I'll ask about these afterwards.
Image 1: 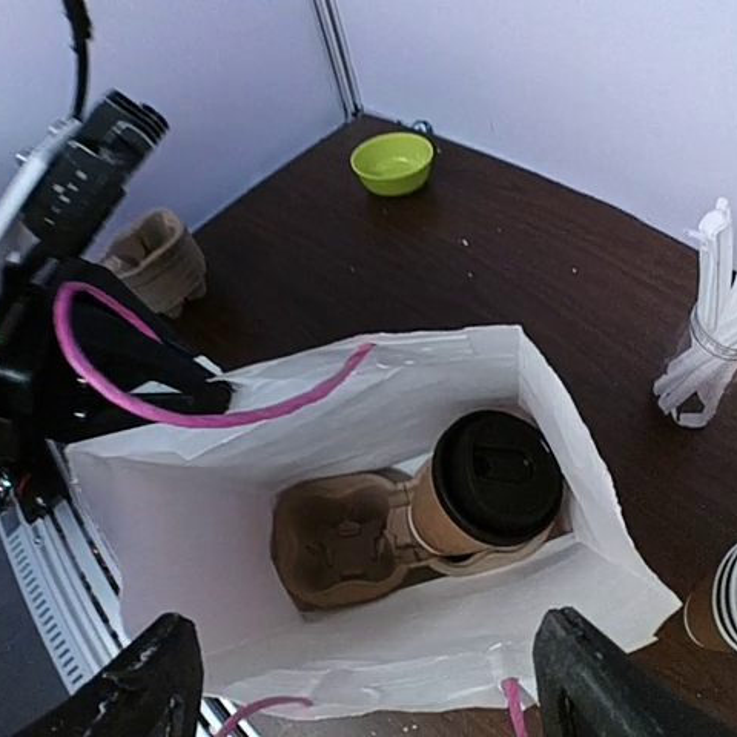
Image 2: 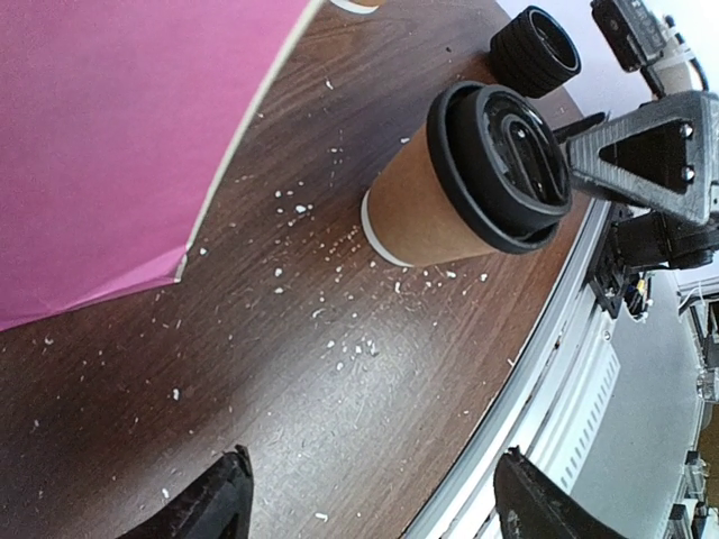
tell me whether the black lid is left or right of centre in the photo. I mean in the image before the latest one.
Right
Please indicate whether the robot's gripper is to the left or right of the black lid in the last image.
Left
